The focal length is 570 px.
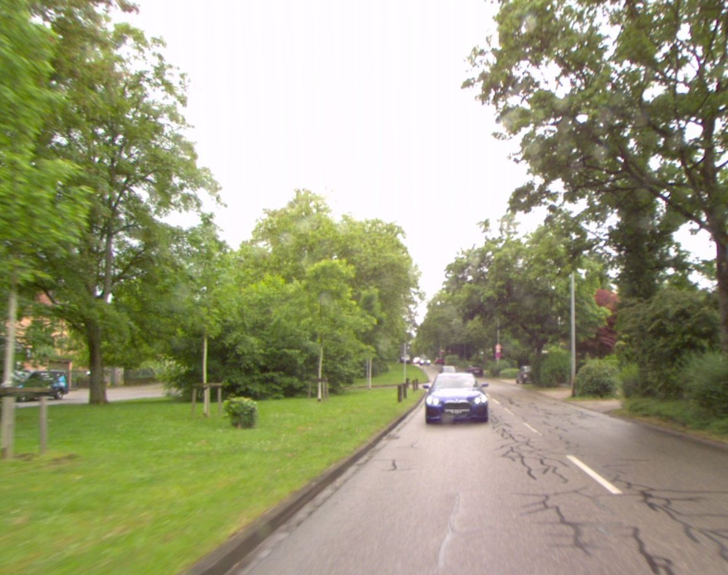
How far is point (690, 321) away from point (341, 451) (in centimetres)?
1178

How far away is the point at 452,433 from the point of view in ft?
46.3

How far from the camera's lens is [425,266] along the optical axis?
52.3 meters

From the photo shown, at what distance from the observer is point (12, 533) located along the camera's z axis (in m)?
5.65

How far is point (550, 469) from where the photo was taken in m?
8.44

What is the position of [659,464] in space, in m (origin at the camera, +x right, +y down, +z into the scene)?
(5.13, 3.01, 8.77)

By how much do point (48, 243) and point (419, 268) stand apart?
130 feet

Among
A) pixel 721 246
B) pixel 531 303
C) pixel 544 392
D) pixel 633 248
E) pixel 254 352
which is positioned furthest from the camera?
pixel 531 303

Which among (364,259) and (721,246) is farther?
(364,259)

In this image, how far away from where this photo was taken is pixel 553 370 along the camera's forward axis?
36.5 meters

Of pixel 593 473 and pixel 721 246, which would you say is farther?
pixel 721 246

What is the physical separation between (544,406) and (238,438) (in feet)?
47.6

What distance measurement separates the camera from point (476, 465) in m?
9.33

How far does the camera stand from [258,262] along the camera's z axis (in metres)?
49.6

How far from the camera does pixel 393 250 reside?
4862 centimetres

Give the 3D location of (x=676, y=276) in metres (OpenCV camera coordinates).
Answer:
(12.93, -0.54, 21.76)

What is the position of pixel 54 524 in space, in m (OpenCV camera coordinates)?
(-2.98, 2.36, 5.88)

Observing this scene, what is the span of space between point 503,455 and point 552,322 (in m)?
29.4

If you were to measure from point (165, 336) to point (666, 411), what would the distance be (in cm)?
2503

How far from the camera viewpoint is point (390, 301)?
162 ft

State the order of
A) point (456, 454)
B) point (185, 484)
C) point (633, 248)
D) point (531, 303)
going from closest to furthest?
1. point (185, 484)
2. point (456, 454)
3. point (633, 248)
4. point (531, 303)

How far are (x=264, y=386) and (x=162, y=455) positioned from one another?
1936cm

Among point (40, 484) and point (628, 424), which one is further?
point (628, 424)
